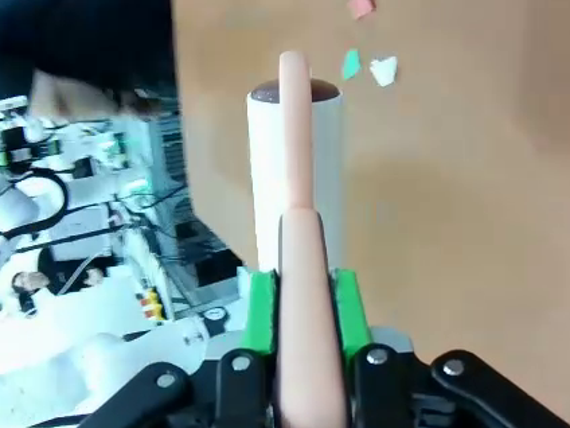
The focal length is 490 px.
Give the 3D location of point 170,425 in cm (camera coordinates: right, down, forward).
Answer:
(-2.7, 5.0, 10.6)

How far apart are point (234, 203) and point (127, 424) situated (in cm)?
71.7

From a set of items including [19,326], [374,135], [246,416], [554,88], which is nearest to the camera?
[246,416]

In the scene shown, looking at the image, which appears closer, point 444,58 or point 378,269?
point 444,58

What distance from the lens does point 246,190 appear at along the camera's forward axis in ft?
2.473

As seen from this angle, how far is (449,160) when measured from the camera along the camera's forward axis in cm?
36.9

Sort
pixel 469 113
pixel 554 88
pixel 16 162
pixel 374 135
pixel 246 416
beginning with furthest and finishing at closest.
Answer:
pixel 16 162 > pixel 374 135 > pixel 469 113 > pixel 554 88 > pixel 246 416

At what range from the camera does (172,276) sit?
203.7 centimetres

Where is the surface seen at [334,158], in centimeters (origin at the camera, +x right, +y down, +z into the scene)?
(2.1, -2.4, 20.7)

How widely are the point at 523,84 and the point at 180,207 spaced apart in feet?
6.239

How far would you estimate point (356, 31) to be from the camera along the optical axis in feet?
1.448

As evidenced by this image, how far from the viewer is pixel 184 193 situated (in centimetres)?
199.3

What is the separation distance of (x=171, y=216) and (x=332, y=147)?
1.858m

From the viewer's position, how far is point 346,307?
143 mm

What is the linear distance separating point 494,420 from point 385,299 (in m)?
0.394

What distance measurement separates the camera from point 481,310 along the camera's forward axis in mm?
367

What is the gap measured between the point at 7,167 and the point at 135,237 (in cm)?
160.0

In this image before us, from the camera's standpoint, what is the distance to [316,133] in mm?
195

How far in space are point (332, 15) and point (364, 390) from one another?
0.438 metres

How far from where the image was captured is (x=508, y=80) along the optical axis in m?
0.303

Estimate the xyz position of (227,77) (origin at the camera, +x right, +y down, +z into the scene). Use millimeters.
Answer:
(-90, -210, 738)

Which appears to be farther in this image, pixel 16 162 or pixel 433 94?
pixel 16 162

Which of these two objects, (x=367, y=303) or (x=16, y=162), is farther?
(x=16, y=162)
